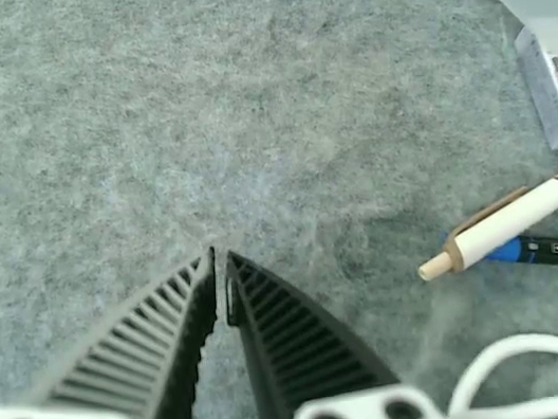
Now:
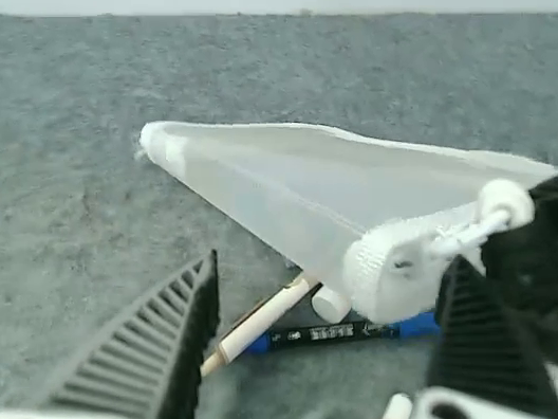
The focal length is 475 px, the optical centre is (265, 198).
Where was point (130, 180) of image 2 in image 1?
[325, 6]
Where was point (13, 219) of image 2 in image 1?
[184, 41]
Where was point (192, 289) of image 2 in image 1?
on the gripper
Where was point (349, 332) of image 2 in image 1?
out of view
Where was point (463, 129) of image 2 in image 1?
out of view
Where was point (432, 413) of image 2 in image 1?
on the gripper
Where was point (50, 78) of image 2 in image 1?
out of view
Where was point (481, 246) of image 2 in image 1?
out of view
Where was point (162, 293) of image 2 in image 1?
on the gripper
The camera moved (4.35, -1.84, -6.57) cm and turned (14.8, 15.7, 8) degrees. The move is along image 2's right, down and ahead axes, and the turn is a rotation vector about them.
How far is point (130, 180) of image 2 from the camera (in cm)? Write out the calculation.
In image 1: (325, 6)
Lens distortion: small
Without the rotation = (325, 6) rotated by (-14.8, -15.7, -8) degrees = (176, 140)
Parallax in x = 176 − 130 = 46 px
Pixels from centre = 176 − 265 = -89 px
Depth = (focal length × move right − pixels from centre × move ahead) / parallax = (475 × 4.35 − (-89) × (-6.57)) / 46 = (2066.25 − 584.73) / 46 = 1481.52 / 46 = 32.2 cm
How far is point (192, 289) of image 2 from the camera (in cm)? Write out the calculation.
In image 1: it moves with the camera, so can't triangulate
Estimated depth ≈ 11.1 cm
